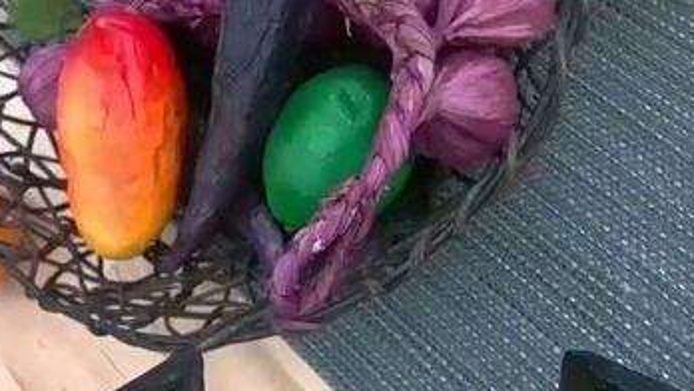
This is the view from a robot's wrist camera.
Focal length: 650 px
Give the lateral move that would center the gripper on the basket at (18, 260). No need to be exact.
Estimate: 15 cm to the left.
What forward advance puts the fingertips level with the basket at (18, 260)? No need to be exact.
Looks like 18 cm.
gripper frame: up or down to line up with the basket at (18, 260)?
You'd move down.
